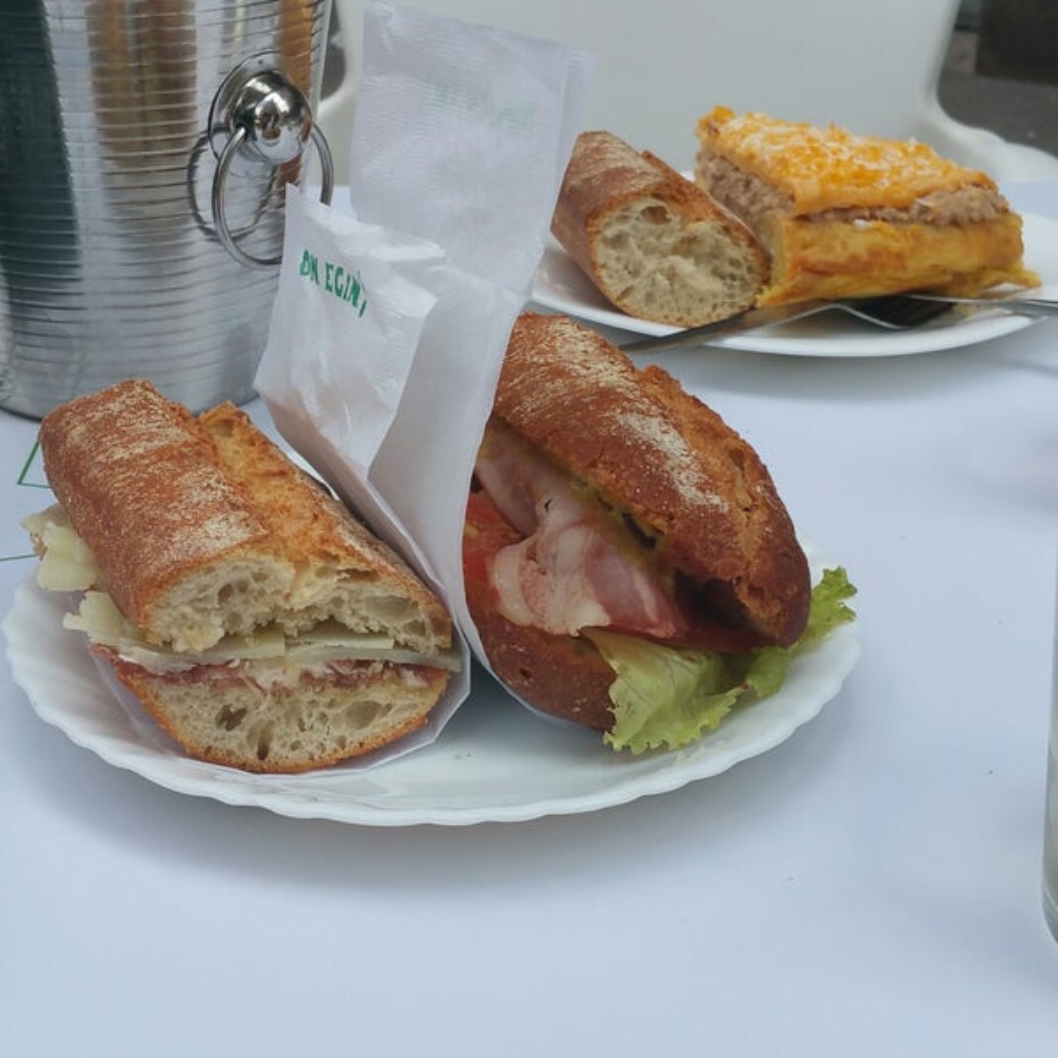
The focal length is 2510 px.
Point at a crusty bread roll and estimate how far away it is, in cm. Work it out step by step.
Position in the image: (235, 586)
Edges: (44, 420), (401, 734)
Size in the image = √((401 − 44)² + (734 − 420)²) = 475 px
Real size ≈ 11.6 cm
Depth = focal length × real size / size in the image = 2510 × 11.6 / 475 = 61.3 cm
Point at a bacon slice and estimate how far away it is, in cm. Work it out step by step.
Position in the image: (566, 552)
Edges: (480, 454), (662, 639)
Size in the image = √((662 − 480)² + (639 − 454)²) = 260 px
Real size ≈ 6.5 cm
Depth = focal length × real size / size in the image = 2510 × 6.5 / 260 = 62.8 cm
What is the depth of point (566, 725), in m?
0.625
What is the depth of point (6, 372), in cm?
82.0
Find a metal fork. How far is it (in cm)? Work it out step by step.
Position in the image: (850, 305)
Edges: (625, 344), (1051, 302)
Size in the image = √((1051 − 625)² + (344 − 302)²) = 428 px
Real size ≈ 15.8 cm
Depth = focal length × real size / size in the image = 2510 × 15.8 / 428 = 92.7 cm
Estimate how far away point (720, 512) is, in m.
0.624
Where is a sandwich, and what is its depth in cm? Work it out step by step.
Position in the image: (630, 549)
Edges: (514, 330), (722, 718)
Size in the image = √((722 − 514)² + (718 − 330)²) = 440 px
Real size ≈ 11.1 cm
Depth = focal length × real size / size in the image = 2510 × 11.1 / 440 = 63.3 cm
